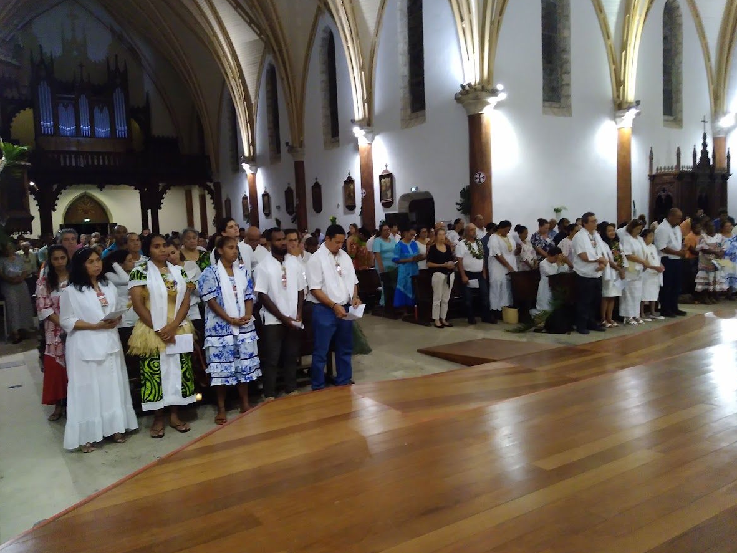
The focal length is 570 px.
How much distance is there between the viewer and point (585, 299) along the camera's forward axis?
7.54m

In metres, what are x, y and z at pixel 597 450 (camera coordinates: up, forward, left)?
(-0.84, 2.74, -1.11)

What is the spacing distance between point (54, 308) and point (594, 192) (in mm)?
12538

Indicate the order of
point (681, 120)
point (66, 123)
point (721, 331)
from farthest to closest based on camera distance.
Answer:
1. point (66, 123)
2. point (681, 120)
3. point (721, 331)

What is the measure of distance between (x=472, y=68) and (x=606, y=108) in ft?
13.9

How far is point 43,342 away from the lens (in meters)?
5.57

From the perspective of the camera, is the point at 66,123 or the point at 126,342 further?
the point at 66,123

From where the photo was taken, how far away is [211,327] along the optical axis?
15.1 ft

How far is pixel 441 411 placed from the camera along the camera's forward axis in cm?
368

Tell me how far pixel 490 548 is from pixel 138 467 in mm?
2837

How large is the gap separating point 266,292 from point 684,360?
3.38 m

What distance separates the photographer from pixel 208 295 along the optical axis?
4.54 metres

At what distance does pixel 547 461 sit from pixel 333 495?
101 centimetres

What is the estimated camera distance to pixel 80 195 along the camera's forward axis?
76.3ft

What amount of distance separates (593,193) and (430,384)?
36.6 feet

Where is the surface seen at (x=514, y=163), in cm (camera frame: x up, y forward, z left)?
(253, 1267, -328)

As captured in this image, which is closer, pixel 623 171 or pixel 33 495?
pixel 33 495

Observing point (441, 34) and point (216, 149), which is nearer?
point (441, 34)

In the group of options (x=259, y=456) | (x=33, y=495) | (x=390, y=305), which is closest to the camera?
(x=259, y=456)

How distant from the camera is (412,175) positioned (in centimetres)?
1390

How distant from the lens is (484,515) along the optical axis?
220cm

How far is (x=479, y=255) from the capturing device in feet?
27.4

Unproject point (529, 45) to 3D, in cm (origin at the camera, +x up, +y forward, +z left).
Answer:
(523, 1279, -364)
